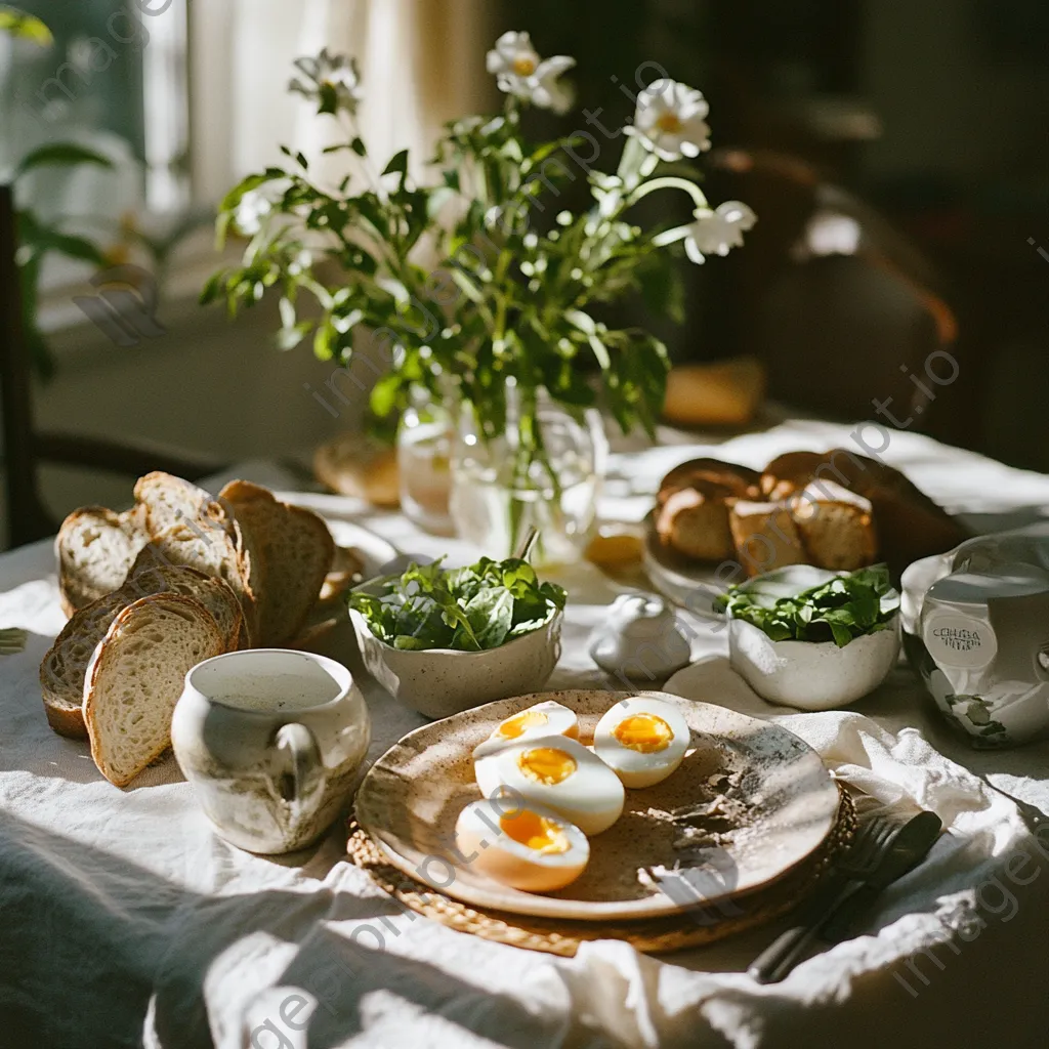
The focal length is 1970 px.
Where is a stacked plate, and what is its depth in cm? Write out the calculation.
Position in the image: (658, 833)
Edges: (360, 816), (838, 821)
Size in pixels = sqrt((838 - 360)**2 + (821 - 816)**2) = 478 px
Actual size ~ 26.1 cm
Depth = focal length * actual size / size in pixels = 1970 * 26.1 / 478 = 107.6 cm
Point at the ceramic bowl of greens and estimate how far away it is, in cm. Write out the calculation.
Position in the image: (460, 632)
Edges: (357, 639), (560, 626)
Size in pixels = sqrt((560 - 357)**2 + (639 - 626)**2) = 203 px
Actual size ~ 12.5 cm
Depth = focal length * actual size / size in pixels = 1970 * 12.5 / 203 = 121.3 cm
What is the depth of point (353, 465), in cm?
160.4
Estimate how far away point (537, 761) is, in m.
1.062
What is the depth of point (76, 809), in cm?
110.9
